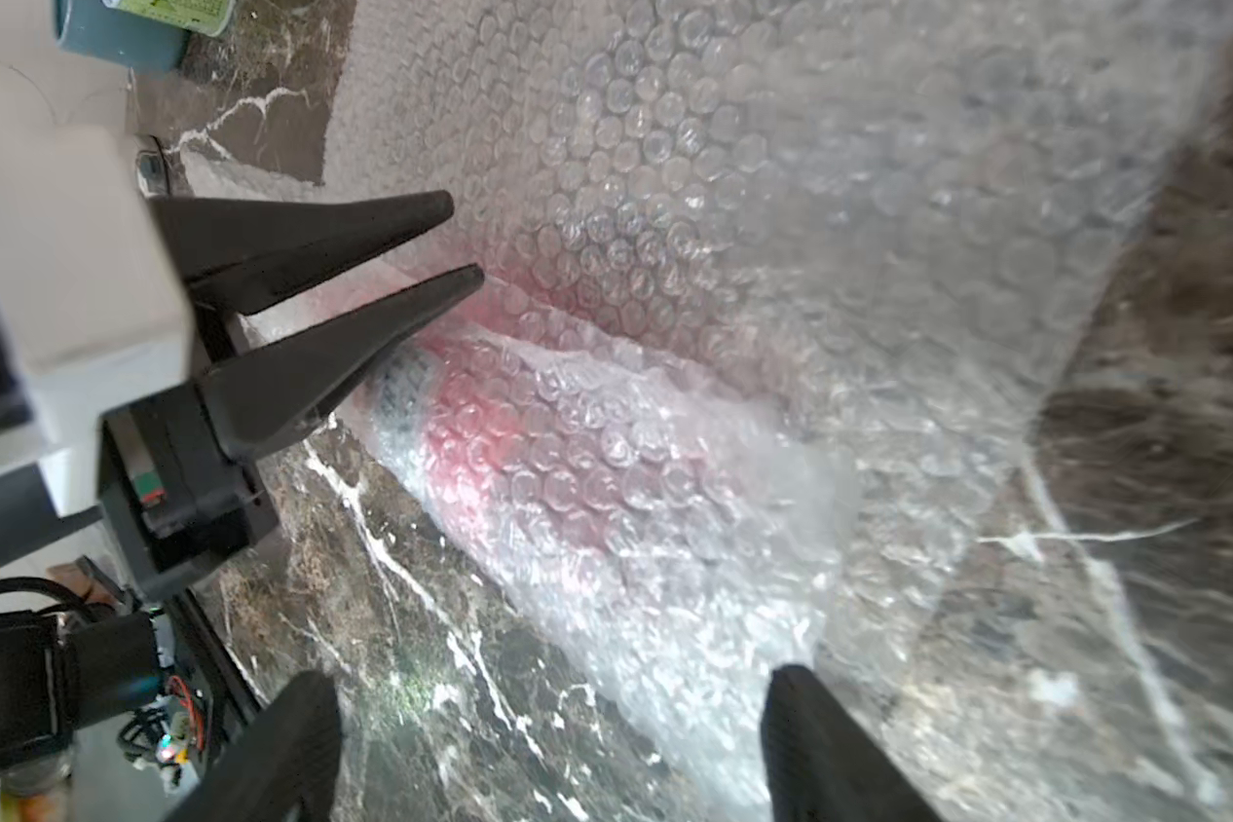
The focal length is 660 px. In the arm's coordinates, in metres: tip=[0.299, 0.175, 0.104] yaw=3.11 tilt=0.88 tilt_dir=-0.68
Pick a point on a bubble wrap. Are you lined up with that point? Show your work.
Bubble wrap: pixel (791, 27)
Where the gripper would land if lowered vertically: (822, 555)
Offset right in the picture: about -0.007 m
Offset up in the picture: about 0.126 m
Picture right, in the arm's axes = (cos(yaw), sin(yaw)) = (cos(3.11), sin(3.11)) = (-1.000, 0.032)
Picture up, in the arm's axes = (-sin(yaw), cos(yaw)) = (-0.032, -1.000)
Move = offset right * picture right + offset up * picture up = -0.007 * (-1.000, 0.032) + 0.126 * (-0.032, -1.000) = (0.003, -0.126) m
Goal = tip + move = (0.299, 0.175) + (0.003, -0.126) = (0.302, 0.049) m
Distance to move = sqrt(0.003^2 + (-0.126)^2) = 0.126 m
Lined up (within 0.02 m)? 0.126 >= 0.02, so no
